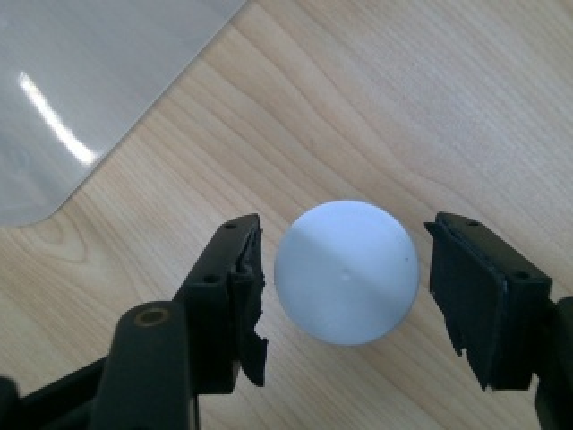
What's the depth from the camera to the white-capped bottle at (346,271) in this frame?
Somewhere near 0.087 meters.
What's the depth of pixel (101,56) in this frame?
Somewhere near 0.172 meters.
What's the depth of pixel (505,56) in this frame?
Somewhere near 0.151 meters.
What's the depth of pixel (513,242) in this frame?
Somewhere near 0.151 meters.
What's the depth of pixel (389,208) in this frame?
Somewhere near 0.157 meters.
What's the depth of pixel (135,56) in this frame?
Somewhere near 0.170 meters.
